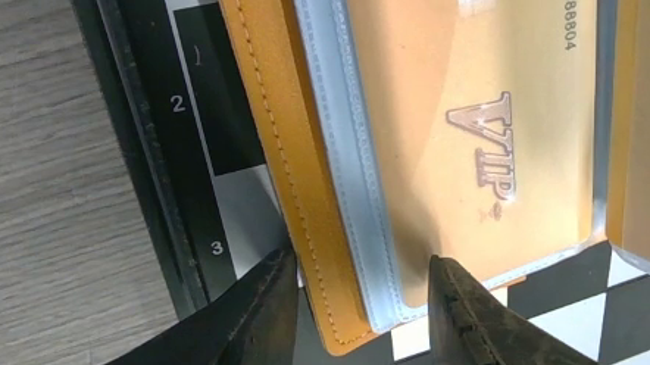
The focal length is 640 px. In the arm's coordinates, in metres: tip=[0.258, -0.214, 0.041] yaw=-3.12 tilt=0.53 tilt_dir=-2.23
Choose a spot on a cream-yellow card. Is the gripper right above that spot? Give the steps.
Cream-yellow card: pixel (472, 2)
Going straight down, the gripper lands at: (356, 265)
Offset right in the image ≈ 0.022 m
Offset up in the image ≈ 0.060 m
Image right, in the arm's axes = (cos(yaw), sin(yaw)) = (cos(-3.12), sin(-3.12)) = (-1.000, -0.022)
Image up, in the arm's axes = (-sin(yaw), cos(yaw)) = (0.022, -1.000)
Move = offset right · image right + offset up · image up = 0.022 · (-1.000, -0.022) + 0.060 · (0.022, -1.000) = (-0.021, -0.060) m
Target = tip + move = (0.258, -0.214) + (-0.021, -0.060) = (0.237, -0.274) m
Length of the move = √((-0.021)² + (-0.060)²) = 0.064 m
Lined up (within 0.02 m)? 0.064 ≥ 0.02, so no
